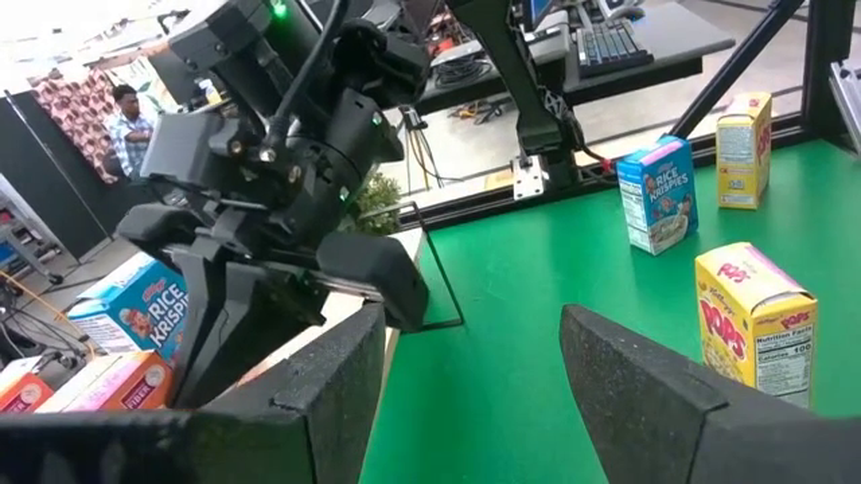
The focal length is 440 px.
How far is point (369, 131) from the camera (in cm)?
28.2
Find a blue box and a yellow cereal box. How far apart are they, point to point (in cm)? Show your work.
Blue box: pixel (129, 309), depth ≈ 29.4 cm
Yellow cereal box: pixel (758, 308), depth ≈ 27.9 cm
Offset across the image ≈ 41.8 cm
Depth offset = 29.4 - 27.9 = 1.5 cm
Straight-line distance = √(offset across the image² + depth offset²) = √(41.8² + 1.5²) = 41.8 cm
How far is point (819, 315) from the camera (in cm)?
39.5
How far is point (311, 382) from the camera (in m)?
0.066
